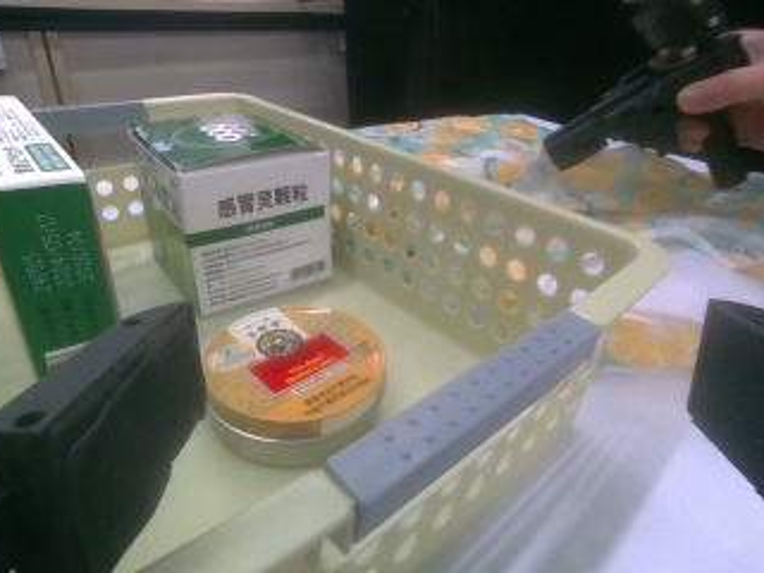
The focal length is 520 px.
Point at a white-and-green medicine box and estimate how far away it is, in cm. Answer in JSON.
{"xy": [235, 173], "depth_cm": 23.5}
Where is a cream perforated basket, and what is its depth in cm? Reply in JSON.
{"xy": [476, 270], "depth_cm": 23.3}
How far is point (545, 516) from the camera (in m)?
0.178
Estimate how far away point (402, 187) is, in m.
0.251
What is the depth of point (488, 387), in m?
0.106
